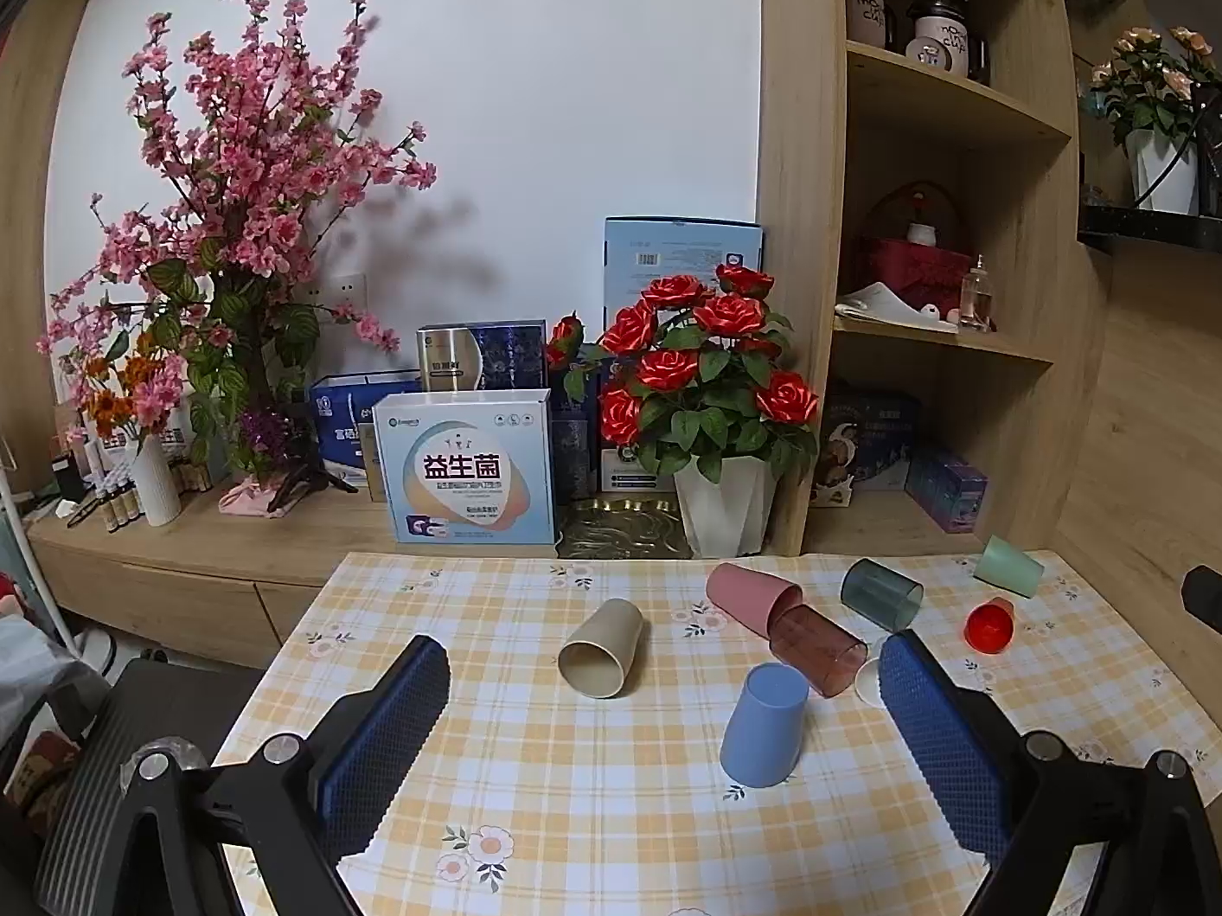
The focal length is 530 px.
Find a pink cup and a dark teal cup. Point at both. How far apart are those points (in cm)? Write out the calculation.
Pink cup: at (750, 595), depth ≈ 59.8 cm
Dark teal cup: at (879, 593), depth ≈ 61.2 cm
Difference across the image ≈ 16.9 cm
Depth difference = 61.2 − 59.8 = 1.4 cm
Distance = √(difference across the image² + depth difference²) = √(16.9² + 1.4²) = 17.0 cm
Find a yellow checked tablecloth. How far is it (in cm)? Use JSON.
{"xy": [596, 842], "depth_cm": 35.8}
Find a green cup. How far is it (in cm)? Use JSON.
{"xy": [1008, 566], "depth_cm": 66.9}
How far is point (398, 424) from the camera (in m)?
0.72
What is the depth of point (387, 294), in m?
0.91
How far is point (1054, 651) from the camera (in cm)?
54.9
